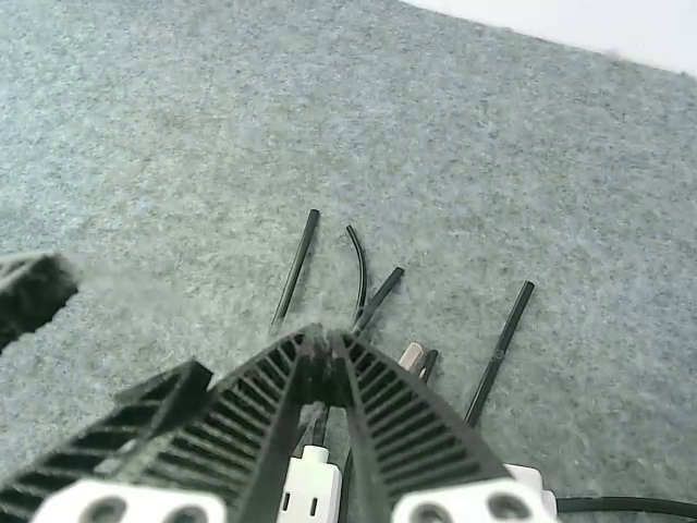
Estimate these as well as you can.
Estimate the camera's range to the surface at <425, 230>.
The picture puts the surface at <425, 230> at a depth of 28.3 cm.
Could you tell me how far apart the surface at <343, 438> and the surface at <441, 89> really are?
The estimated distance from the surface at <441, 89> to the surface at <343, 438> is 23.4 cm.
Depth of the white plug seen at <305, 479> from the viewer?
From where the picture was taken, the white plug seen at <305, 479> is about 21.2 cm away.
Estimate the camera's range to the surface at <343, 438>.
From the viewpoint of this photo, the surface at <343, 438> is 23.5 cm away.
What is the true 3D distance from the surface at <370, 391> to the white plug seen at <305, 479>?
The white plug seen at <305, 479> lies at a distance from the surface at <370, 391> of about 12.6 cm.
